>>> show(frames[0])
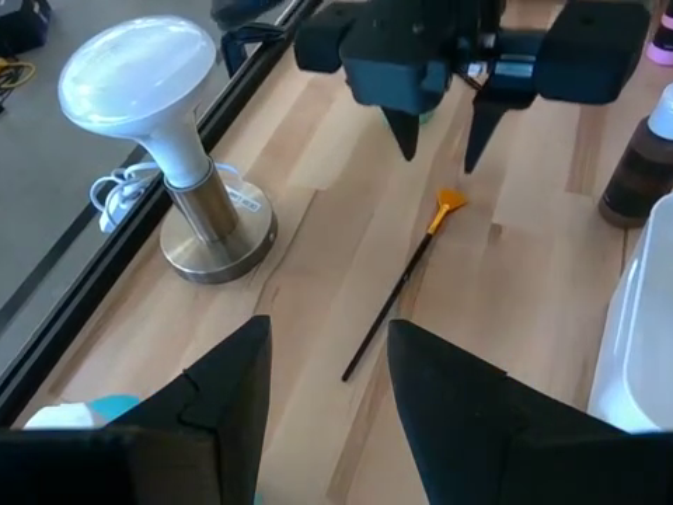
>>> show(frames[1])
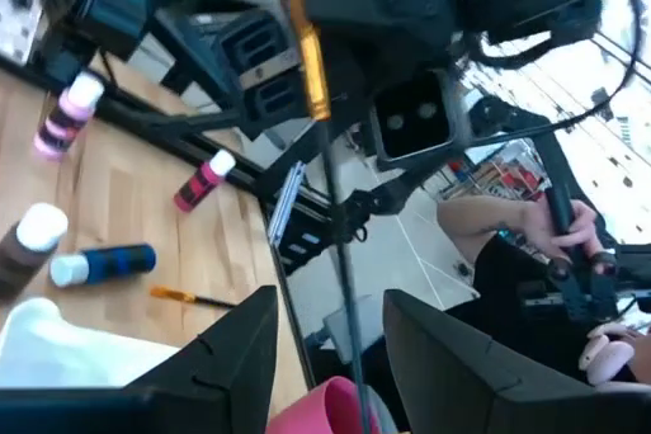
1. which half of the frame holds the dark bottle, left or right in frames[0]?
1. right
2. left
1. right
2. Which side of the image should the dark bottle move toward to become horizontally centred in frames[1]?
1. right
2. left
1. right
